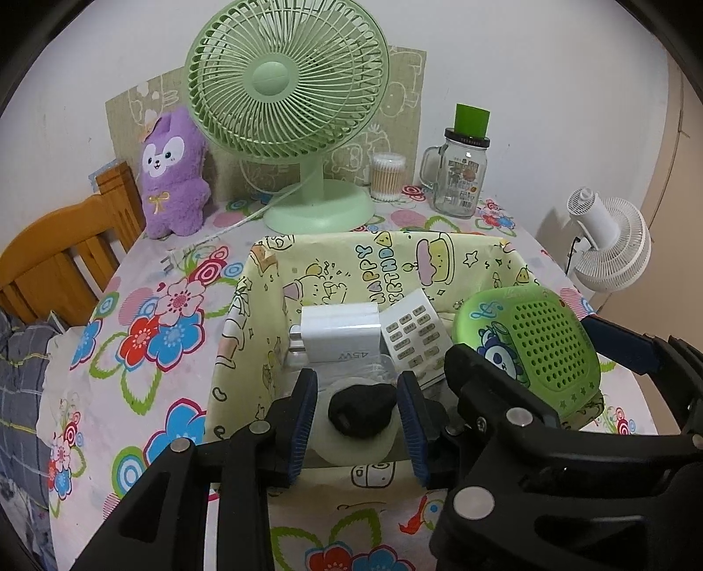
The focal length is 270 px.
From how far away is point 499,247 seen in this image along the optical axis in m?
0.191

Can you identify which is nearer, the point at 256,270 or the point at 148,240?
the point at 256,270

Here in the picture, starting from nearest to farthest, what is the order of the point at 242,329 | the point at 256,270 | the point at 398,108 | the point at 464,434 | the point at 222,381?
the point at 464,434, the point at 222,381, the point at 242,329, the point at 256,270, the point at 398,108

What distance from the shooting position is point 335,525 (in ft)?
0.448

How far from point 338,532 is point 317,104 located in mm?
350

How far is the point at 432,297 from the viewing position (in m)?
0.221

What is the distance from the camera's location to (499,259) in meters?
0.194

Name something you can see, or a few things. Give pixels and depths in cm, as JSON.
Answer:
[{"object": "black key fob", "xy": [362, 410], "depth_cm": 11.1}, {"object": "green panda case", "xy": [533, 346], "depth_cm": 10.2}, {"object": "small white remote", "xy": [415, 336], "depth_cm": 18.8}, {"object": "flowered counter", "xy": [167, 316], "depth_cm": 25.6}, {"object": "green fan", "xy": [288, 79], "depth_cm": 17.4}, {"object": "yellow box", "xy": [259, 307], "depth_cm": 16.4}]

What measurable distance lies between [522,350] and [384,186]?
394mm

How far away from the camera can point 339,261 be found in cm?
19.2

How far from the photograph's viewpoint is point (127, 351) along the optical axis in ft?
0.720

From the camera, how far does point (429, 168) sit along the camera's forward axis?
455 millimetres

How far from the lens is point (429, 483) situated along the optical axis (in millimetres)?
61

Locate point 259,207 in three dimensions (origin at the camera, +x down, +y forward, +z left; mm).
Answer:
(-172, 424, 165)

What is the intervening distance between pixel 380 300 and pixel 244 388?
0.131 metres

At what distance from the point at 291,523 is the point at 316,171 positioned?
40.0 centimetres

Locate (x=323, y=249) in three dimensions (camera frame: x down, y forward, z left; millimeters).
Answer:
(-40, 184, 22)

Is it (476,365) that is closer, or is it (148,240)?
(476,365)
